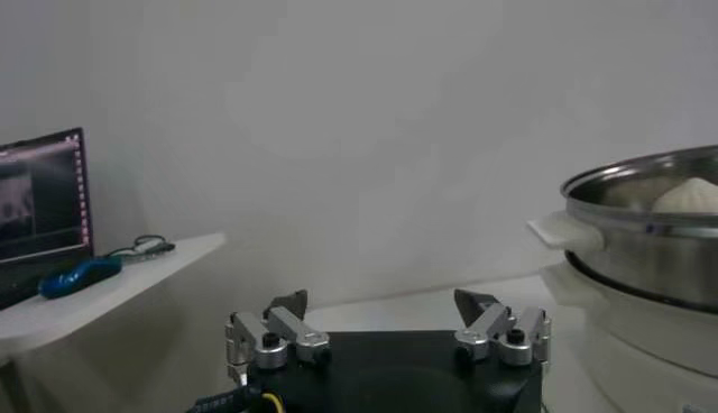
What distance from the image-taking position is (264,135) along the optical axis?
0.734m

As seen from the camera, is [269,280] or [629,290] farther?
[269,280]

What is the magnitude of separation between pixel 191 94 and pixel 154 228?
1.005 ft

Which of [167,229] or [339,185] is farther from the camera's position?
[167,229]

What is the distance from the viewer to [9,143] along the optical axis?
2.525 ft

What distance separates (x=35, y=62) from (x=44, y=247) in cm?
40.7

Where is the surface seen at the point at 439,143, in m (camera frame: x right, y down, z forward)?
(0.142, -0.124, 0.683)

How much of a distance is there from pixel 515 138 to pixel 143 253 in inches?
26.15

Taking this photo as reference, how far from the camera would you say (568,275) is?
38.1cm

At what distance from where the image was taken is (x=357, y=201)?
729mm

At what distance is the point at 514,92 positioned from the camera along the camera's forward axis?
646 millimetres

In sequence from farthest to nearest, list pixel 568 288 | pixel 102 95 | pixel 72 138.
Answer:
pixel 102 95 → pixel 72 138 → pixel 568 288

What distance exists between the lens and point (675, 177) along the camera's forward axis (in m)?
0.441

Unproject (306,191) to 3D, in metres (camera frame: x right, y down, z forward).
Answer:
(-0.112, -0.037, 0.742)

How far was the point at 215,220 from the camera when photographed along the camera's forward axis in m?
0.787

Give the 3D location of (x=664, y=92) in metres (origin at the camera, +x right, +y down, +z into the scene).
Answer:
(0.505, -0.196, 0.609)

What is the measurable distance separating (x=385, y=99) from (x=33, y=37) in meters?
0.764

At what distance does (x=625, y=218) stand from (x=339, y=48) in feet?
1.816

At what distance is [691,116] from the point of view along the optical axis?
2.001 feet

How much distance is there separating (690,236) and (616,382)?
17.7 centimetres

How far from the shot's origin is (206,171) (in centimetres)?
76.9

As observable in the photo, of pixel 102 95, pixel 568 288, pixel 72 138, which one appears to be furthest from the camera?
pixel 102 95
